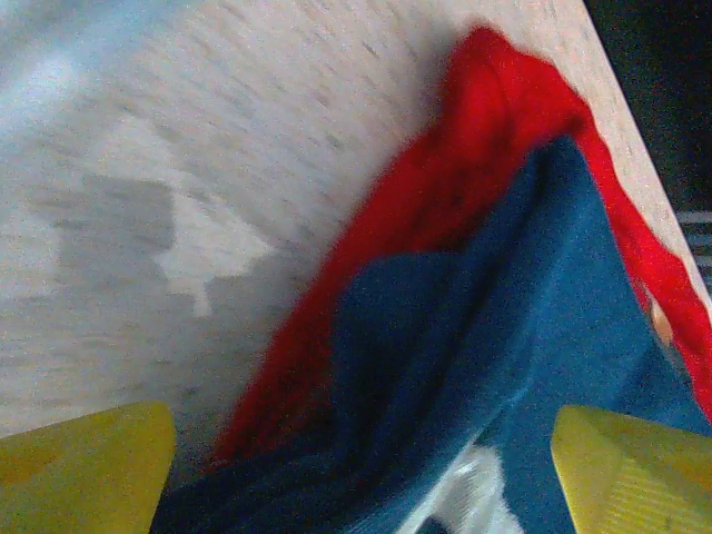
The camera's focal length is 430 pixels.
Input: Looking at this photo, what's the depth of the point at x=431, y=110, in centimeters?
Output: 15.7 cm
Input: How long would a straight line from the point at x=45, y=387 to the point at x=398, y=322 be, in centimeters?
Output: 9.4 cm
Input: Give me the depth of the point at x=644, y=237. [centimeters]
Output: 21.3 cm
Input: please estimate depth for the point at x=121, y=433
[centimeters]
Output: 7.5 cm
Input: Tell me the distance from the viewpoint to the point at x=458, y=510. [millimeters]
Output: 104 mm
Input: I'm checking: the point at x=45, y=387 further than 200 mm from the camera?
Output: nope
